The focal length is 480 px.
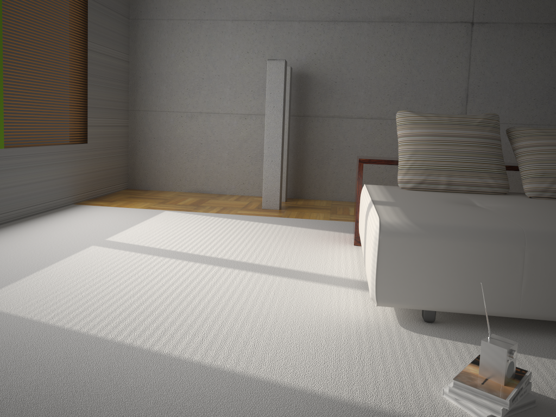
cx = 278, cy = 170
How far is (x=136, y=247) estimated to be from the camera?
361 centimetres

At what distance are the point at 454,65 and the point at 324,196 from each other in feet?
7.60

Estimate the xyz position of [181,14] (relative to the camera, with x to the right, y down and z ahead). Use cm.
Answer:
(-129, -206, 638)

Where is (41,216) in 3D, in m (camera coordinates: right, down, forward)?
(-2.28, 0.45, 4.62)

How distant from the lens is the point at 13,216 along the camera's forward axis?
4345 millimetres

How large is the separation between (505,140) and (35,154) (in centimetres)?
535

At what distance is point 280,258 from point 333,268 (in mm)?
404

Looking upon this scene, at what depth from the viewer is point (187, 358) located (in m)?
1.95

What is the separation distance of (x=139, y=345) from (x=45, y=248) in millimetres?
1819

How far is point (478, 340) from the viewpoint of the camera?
7.29ft

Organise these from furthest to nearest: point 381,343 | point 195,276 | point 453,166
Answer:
point 453,166, point 195,276, point 381,343

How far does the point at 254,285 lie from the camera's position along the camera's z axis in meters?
2.87

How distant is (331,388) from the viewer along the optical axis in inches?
69.6

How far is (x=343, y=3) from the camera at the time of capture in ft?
20.0

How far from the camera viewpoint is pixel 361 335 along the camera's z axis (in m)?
2.23

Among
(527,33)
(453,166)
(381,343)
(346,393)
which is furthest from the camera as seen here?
(527,33)

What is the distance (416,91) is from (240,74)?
2.28 meters

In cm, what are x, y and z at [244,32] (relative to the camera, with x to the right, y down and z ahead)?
(-44, -180, 629)

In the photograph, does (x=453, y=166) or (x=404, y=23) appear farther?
(x=404, y=23)

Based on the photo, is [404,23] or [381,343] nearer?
[381,343]

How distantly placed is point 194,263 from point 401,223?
5.09ft

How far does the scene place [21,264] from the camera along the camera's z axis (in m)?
3.11

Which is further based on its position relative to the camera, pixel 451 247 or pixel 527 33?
pixel 527 33
